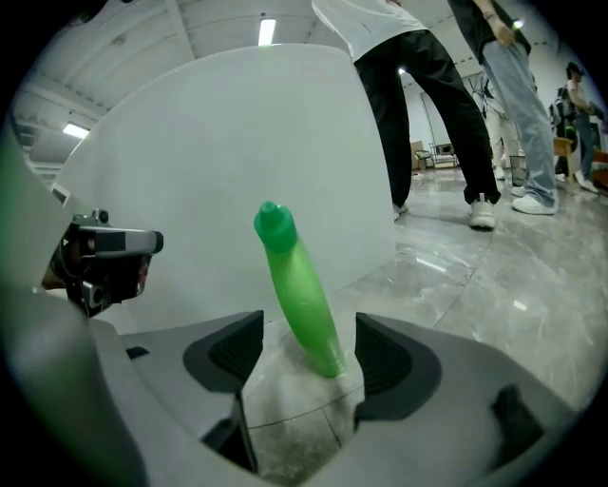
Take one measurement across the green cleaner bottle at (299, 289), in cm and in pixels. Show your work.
Real size ≈ 3.9 cm
Edge pixels: (278, 297), (320, 283)
Size in pixels = sqrt((320 - 278)^2 + (297 - 283)^2) = 44 px
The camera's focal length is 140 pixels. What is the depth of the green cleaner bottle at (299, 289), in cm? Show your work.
Depth = focal length * real size / size in pixels = 140 * 3.9 / 44 = 12.4 cm
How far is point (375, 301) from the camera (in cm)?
26.5
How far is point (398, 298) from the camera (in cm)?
25.1
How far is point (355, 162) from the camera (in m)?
0.256
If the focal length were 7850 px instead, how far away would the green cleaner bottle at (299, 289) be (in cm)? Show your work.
Depth = focal length * real size / size in pixels = 7850 * 3.9 / 44 = 695.8 cm
